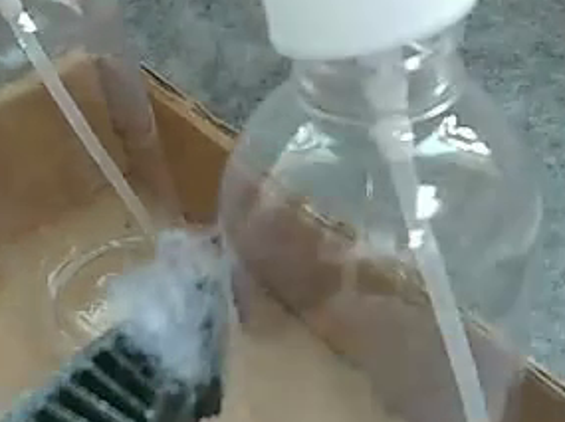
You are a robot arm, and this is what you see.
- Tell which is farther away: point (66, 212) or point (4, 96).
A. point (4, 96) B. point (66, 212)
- B.
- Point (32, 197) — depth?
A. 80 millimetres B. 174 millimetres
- B.
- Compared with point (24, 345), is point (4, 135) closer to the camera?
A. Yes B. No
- A.
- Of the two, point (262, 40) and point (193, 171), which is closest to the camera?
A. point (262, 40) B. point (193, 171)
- B.
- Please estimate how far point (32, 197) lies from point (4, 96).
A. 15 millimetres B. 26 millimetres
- B.
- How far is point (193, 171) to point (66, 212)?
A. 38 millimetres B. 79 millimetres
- A.
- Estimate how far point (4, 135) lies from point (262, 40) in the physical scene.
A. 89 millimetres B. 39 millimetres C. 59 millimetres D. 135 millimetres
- D.
